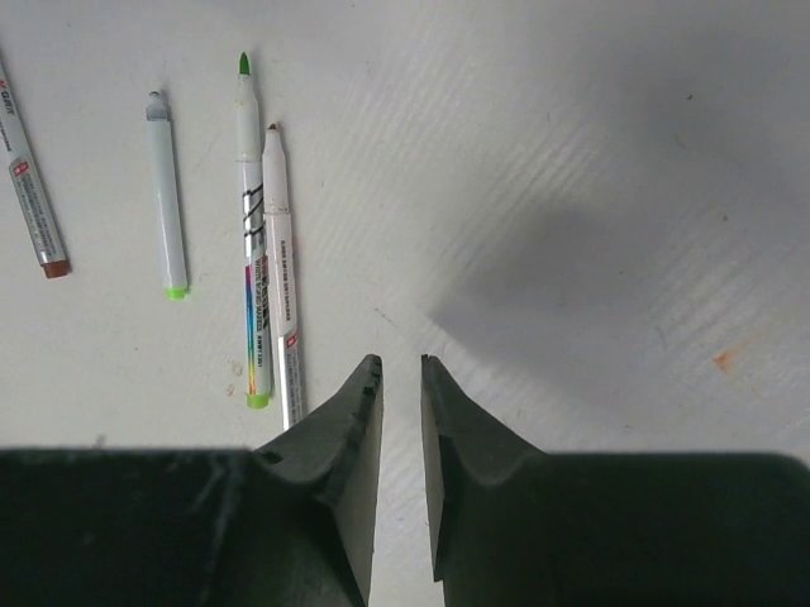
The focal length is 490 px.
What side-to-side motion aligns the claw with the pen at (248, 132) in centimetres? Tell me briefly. From here, 5.6 cm to the left.
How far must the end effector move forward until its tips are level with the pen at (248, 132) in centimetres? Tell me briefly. Estimated 8.0 cm.
